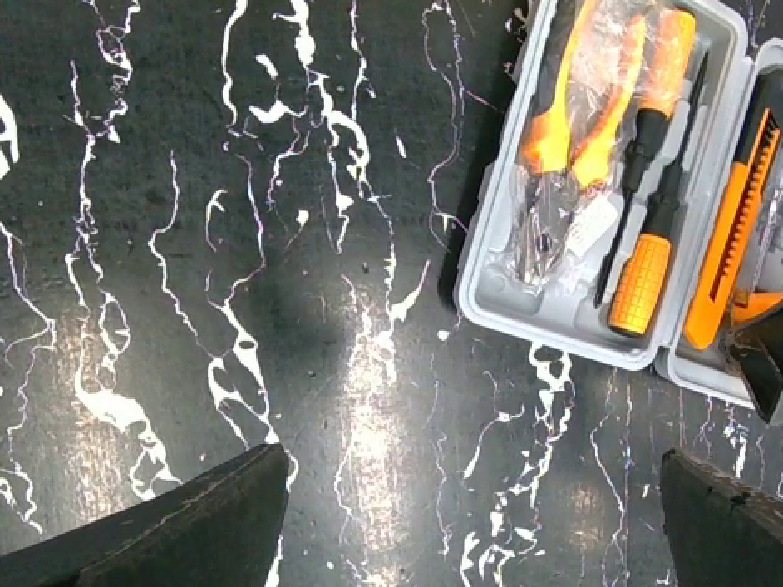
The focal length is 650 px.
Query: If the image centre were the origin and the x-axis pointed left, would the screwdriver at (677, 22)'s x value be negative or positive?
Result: negative
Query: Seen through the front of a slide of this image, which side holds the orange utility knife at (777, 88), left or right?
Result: right
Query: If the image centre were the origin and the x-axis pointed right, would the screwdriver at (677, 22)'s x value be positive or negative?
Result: positive
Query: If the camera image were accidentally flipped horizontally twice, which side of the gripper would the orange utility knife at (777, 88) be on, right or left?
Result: right
